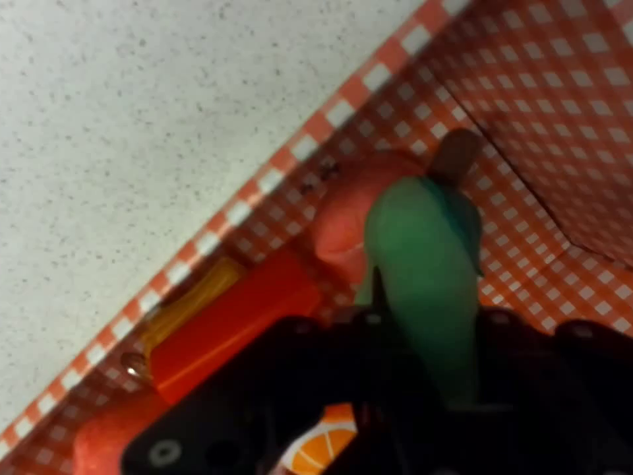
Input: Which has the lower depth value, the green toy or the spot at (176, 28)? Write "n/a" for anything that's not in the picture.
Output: The green toy.
